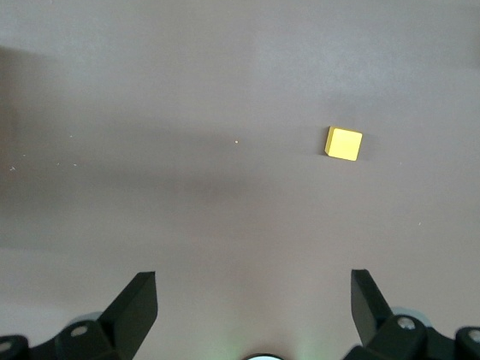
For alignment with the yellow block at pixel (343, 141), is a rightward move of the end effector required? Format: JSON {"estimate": true}
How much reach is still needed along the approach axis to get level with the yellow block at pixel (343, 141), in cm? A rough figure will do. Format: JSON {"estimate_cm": 41}
